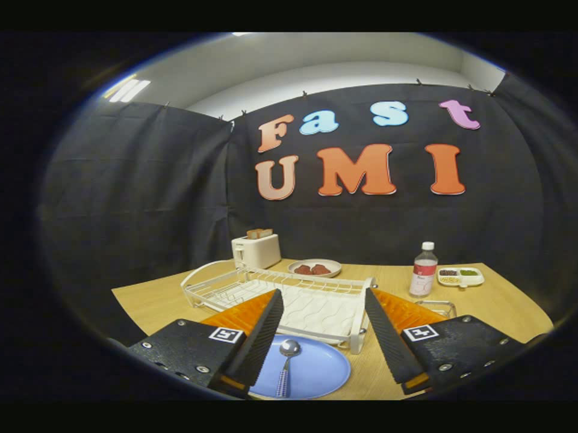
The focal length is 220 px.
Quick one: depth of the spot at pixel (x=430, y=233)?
62.4 centimeters.
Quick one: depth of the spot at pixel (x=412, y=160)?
65.6 centimeters.
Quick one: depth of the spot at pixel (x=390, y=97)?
68.7 centimeters.
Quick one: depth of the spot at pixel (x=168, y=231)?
92.8 centimeters.
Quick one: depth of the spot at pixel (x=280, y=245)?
96.2 centimeters.
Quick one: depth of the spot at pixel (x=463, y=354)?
4.6 centimeters.
